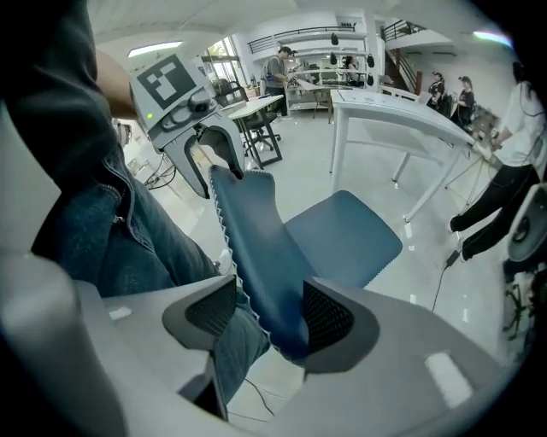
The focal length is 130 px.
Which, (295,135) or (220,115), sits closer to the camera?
(220,115)

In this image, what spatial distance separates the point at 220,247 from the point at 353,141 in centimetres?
124.8

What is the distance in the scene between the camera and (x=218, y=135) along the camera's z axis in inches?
7.01

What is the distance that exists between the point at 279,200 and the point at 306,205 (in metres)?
0.261

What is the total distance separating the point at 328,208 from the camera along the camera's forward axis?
0.527 metres

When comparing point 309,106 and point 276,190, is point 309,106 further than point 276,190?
Yes

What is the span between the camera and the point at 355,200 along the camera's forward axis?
0.527 m

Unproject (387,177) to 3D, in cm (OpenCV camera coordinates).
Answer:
(121.1, -38.6, 104.3)

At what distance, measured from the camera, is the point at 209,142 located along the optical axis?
0.659ft

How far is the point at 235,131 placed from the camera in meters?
0.176

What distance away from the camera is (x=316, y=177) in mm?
1268

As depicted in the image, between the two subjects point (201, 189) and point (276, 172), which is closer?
point (201, 189)

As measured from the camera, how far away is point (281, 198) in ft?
3.978

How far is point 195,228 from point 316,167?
5.039ft

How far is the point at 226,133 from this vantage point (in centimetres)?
17.0

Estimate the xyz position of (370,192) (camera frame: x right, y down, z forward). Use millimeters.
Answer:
(917, -209, 1007)

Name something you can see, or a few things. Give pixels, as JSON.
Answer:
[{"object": "backrest", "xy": [256, 247]}]

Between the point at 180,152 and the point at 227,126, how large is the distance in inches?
3.04
